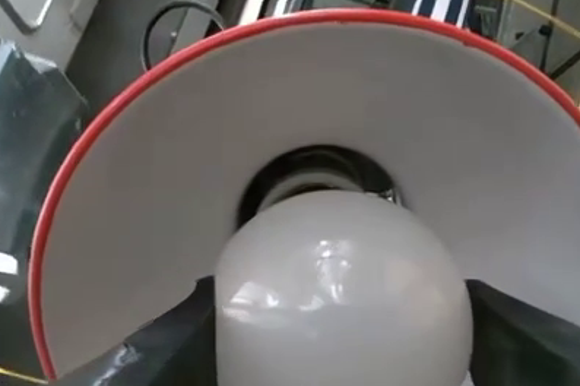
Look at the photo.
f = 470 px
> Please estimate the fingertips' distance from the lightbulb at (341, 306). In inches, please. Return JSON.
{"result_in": 1.0}
